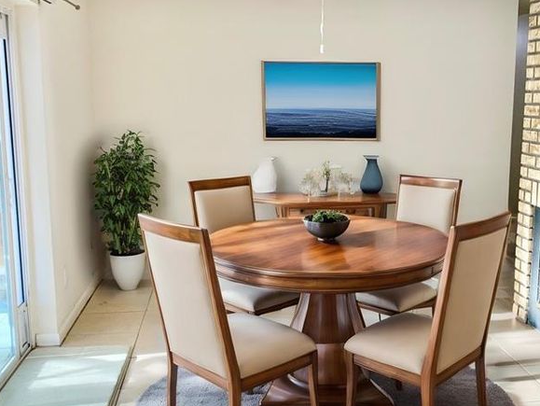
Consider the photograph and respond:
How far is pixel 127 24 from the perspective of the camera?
206 inches

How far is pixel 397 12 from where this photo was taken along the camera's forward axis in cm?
529

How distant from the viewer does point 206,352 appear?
2.53m

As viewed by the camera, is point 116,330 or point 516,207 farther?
point 516,207

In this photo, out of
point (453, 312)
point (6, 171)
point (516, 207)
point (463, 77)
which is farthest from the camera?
point (516, 207)

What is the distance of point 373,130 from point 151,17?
199 centimetres

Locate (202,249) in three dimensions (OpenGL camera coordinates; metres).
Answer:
(-0.24, -0.17, -2.35)

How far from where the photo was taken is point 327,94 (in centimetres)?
534

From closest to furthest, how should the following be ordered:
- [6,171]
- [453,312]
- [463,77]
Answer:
[453,312] → [6,171] → [463,77]

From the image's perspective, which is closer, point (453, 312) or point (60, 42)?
point (453, 312)

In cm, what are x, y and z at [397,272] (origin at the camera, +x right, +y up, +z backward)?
(53, -28, -264)

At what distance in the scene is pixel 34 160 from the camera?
12.8ft

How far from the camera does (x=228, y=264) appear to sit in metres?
2.82

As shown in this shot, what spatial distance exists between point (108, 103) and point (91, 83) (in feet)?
0.63

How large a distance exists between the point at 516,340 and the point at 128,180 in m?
2.92

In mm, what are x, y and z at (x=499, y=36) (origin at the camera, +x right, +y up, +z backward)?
(1922, 1391, -5349)

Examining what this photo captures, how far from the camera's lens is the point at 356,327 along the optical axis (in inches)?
125

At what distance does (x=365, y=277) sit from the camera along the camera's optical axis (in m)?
2.60

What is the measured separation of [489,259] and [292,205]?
2.47m

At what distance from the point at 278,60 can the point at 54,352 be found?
2808mm

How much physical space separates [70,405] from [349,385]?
1387 millimetres

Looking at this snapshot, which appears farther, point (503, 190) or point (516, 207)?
point (516, 207)

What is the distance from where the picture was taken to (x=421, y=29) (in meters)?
5.31
